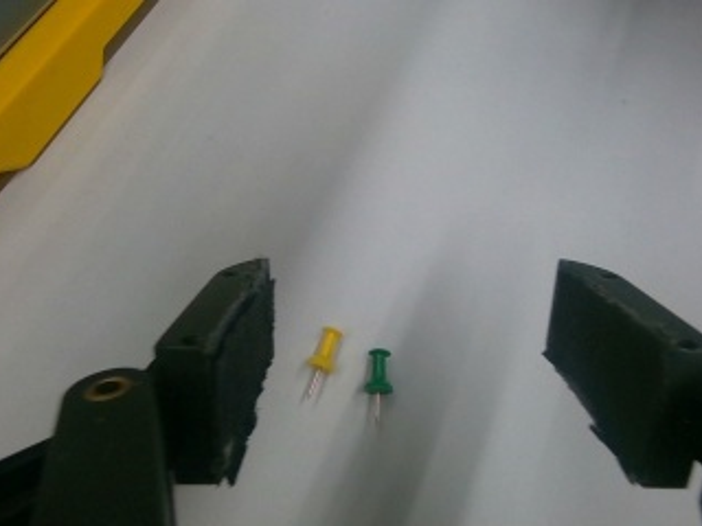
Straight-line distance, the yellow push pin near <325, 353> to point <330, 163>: 2.9 in.
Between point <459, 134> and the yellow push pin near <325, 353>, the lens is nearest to the yellow push pin near <325, 353>.
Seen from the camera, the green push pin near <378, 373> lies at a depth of 5.6 in.
